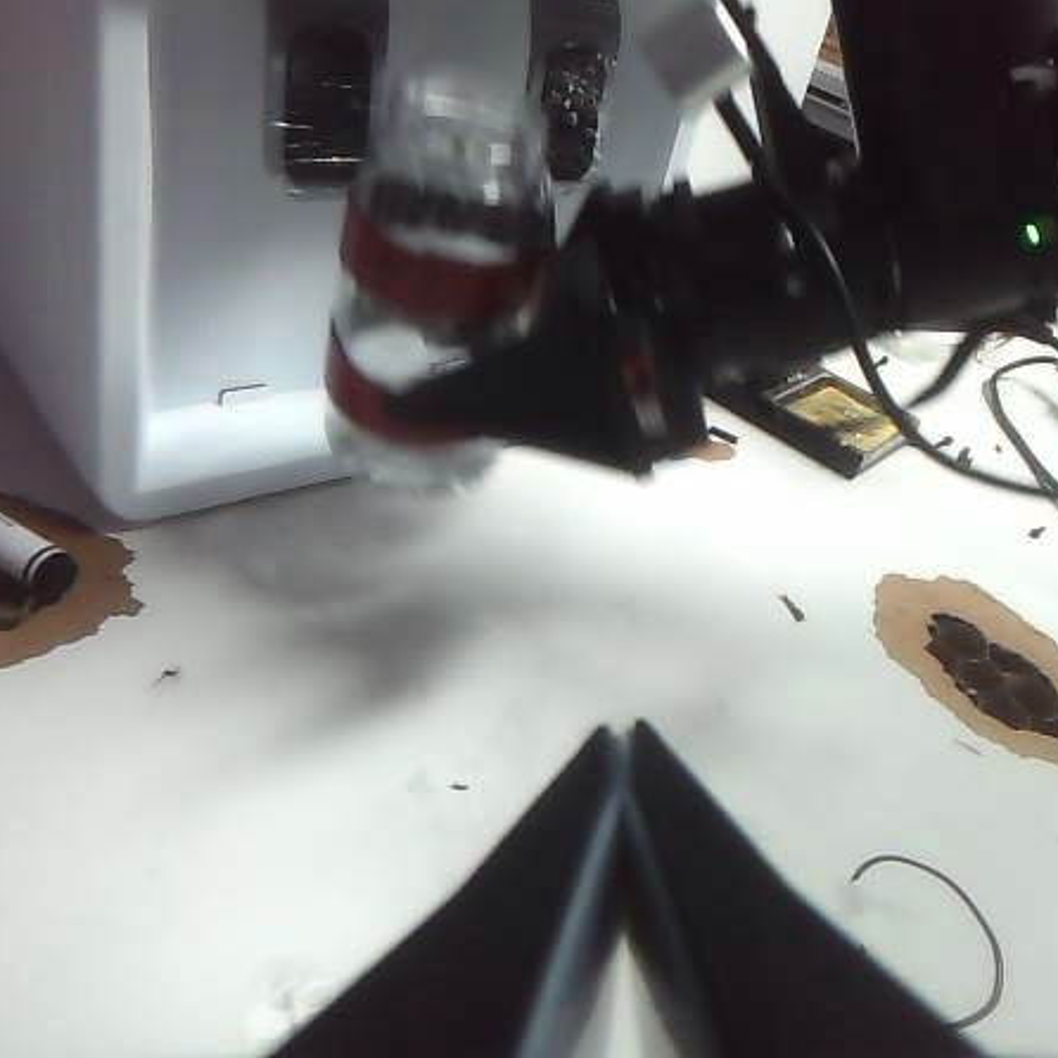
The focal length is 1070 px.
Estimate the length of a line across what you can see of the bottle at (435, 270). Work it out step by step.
True size ~ 12.8 cm
Opposite edges: (379, 482), (484, 88)
Size in pixels = sqrt((484 - 379)**2 + (482 - 88)**2) = 408 px
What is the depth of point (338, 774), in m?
0.356
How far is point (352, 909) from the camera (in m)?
0.319
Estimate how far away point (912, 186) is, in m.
0.294
